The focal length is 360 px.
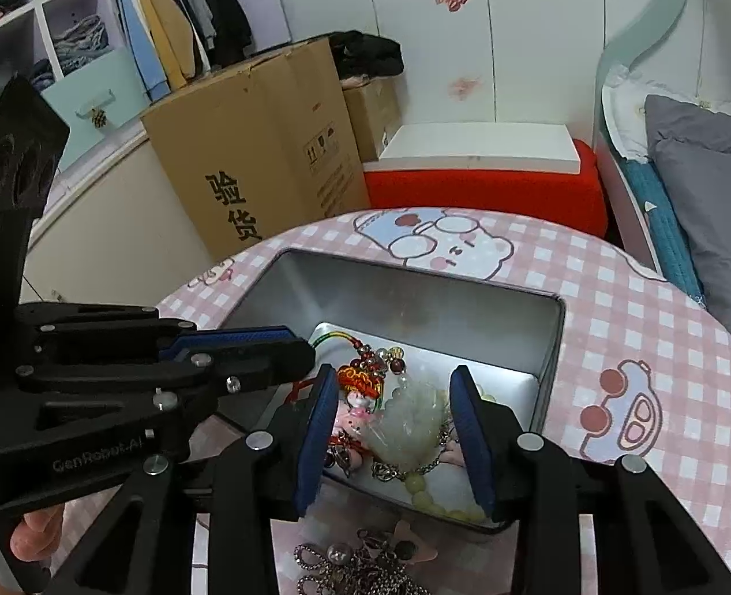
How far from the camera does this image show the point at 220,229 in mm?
957

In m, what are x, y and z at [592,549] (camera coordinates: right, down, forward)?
(0.097, 0.114, 0.104)

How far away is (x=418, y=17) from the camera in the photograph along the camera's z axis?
91.7cm

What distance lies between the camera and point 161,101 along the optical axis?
73.8cm

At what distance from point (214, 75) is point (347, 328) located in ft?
2.778

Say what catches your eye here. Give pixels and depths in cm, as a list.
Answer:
- tin (404, 279): 16.1 cm

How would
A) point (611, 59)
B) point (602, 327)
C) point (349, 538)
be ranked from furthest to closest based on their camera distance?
point (611, 59) → point (602, 327) → point (349, 538)

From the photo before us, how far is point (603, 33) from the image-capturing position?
0.716 m

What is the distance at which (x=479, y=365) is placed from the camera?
0.608 ft

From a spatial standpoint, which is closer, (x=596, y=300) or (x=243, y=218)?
(x=596, y=300)

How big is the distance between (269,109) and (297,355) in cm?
64.9

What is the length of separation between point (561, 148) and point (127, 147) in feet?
4.111

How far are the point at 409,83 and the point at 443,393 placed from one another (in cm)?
126.1

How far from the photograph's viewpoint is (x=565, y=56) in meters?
0.840

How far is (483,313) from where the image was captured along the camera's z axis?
15.3 centimetres

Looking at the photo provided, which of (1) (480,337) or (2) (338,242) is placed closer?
(1) (480,337)

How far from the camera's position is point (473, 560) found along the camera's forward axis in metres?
0.120

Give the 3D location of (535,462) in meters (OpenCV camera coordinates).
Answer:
(0.037, 0.037, 0.067)
